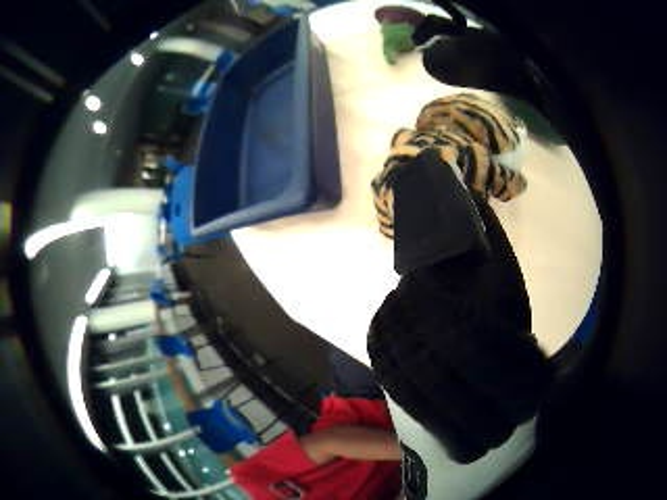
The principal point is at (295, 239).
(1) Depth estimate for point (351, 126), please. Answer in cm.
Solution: 16.6 cm
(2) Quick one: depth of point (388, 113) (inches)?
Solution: 5.3 in
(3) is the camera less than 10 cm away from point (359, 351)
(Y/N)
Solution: N
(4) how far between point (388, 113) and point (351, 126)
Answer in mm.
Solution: 48 mm
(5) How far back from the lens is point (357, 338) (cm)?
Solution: 17.6 cm
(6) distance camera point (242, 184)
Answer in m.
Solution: 0.286 m
